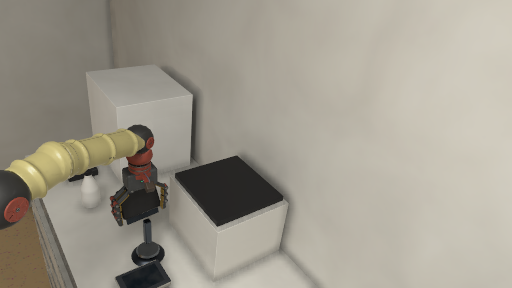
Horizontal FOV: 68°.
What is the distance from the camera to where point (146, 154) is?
1.055 m

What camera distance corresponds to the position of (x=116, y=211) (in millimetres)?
1107

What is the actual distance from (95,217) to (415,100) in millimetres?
1169

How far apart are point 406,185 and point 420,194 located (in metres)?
0.038

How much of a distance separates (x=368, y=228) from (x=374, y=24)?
20.80 inches

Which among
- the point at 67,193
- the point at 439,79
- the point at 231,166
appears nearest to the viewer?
the point at 439,79

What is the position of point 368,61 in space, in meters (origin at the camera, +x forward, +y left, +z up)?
(0.907, -0.270, 0.198)

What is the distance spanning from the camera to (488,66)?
0.701 metres

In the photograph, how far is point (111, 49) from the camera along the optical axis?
2.408m

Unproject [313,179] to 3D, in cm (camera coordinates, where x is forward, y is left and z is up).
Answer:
(116.0, -17.6, -10.9)

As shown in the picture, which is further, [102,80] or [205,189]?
[102,80]

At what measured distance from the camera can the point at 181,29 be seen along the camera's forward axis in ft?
5.323

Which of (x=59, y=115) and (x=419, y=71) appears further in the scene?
(x=59, y=115)

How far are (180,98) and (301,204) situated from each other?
2.233ft

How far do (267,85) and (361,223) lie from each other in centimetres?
52.0

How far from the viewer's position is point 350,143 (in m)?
1.010

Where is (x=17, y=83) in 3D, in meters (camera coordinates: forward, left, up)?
(2.178, 1.372, 0.348)

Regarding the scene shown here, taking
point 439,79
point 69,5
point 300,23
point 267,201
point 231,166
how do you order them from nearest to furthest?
point 439,79
point 300,23
point 267,201
point 231,166
point 69,5

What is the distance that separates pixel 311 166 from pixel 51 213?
975mm

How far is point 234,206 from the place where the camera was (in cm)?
119.2

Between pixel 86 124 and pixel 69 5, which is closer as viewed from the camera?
pixel 69 5

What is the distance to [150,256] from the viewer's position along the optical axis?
1247 millimetres

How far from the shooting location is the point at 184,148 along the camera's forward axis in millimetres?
1699
